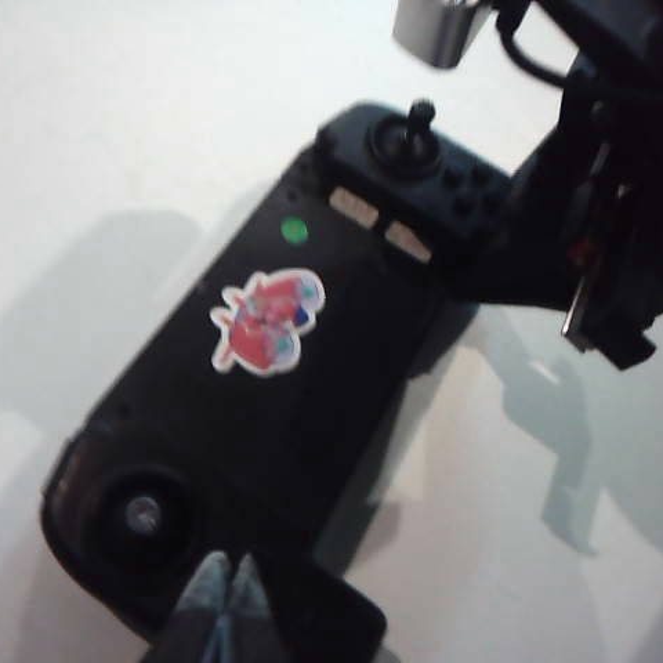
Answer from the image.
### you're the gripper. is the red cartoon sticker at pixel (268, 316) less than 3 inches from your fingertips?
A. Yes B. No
B

